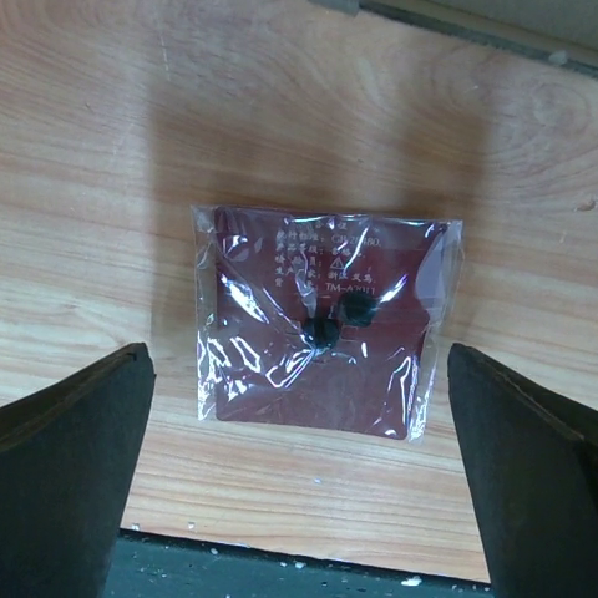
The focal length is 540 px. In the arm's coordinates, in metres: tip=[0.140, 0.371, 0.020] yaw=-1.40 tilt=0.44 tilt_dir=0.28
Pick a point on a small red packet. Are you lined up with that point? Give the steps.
Small red packet: at (327, 287)
Going straight down, the gripper lands at: (280, 354)
Gap right in the picture ≈ 0.013 m
Gap up in the picture ≈ 0.020 m
Picture right, in the arm's axes = (cos(yaw), sin(yaw)) = (cos(-1.40), sin(-1.40)) = (0.170, -0.985)
Picture up, in the arm's axes = (-sin(yaw), cos(yaw)) = (0.985, 0.170)
Move = gap right · picture right + gap up · picture up = 0.013 · (0.170, -0.985) + 0.020 · (0.985, 0.170) = (0.022, -0.009) m
New position = tip + move = (0.140, 0.371) + (0.022, -0.009) = (0.162, 0.362) m
Length of the move = √(0.022² + (-0.009)²) = 0.024 m
Lined up (within 0.02 m)? 0.024 ≥ 0.02, so no
